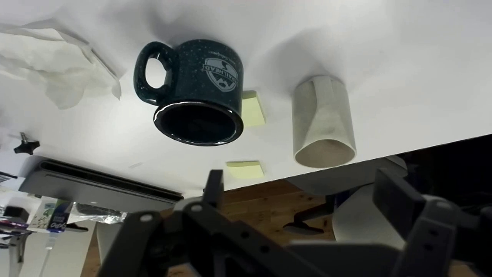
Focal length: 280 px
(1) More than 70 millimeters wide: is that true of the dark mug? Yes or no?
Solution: yes
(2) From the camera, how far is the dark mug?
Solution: 286 millimeters
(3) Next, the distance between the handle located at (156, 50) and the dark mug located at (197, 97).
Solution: 81 millimeters
